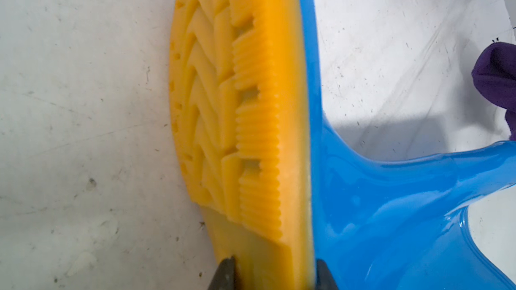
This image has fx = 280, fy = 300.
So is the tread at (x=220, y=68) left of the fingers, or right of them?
left
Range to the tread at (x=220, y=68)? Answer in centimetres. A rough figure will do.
~7 centimeters
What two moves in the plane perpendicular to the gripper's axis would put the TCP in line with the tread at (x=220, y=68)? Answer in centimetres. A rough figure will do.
left 1 centimeter; up 6 centimeters
